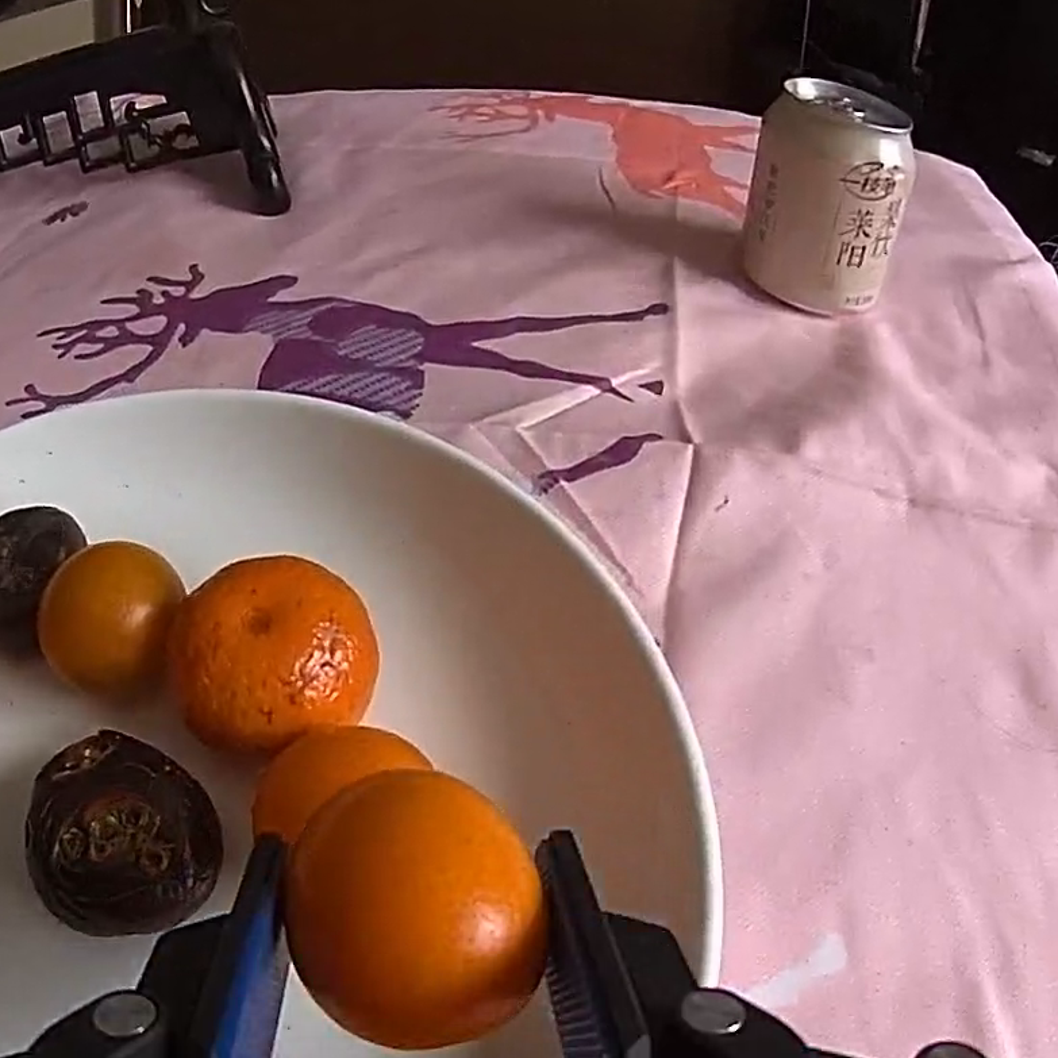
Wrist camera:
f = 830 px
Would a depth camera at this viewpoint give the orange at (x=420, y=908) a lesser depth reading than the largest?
Yes

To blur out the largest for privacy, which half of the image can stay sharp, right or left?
Right

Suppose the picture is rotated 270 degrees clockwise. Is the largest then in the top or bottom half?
Bottom

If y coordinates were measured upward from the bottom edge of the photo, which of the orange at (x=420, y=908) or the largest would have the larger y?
The largest

